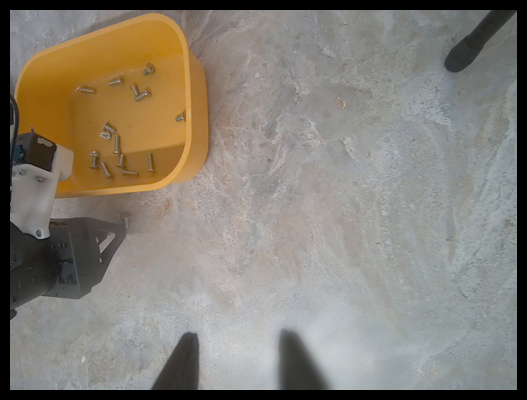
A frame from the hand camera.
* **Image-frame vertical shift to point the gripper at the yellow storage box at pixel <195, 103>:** up
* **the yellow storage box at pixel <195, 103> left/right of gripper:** left
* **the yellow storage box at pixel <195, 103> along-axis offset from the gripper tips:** 8.7 inches
